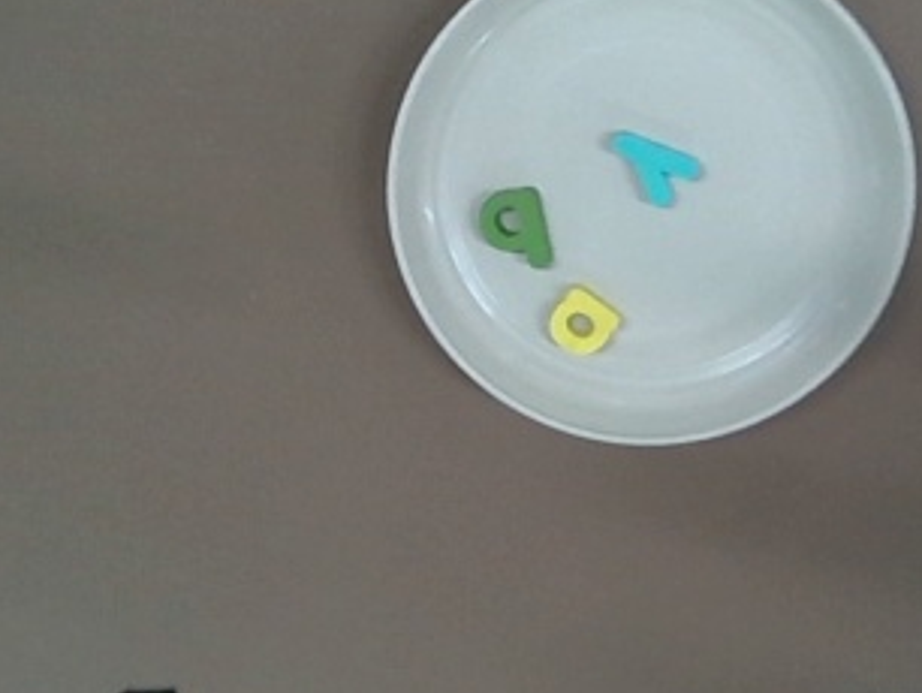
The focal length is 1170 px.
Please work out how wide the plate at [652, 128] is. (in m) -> 0.199
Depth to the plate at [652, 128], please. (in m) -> 0.451
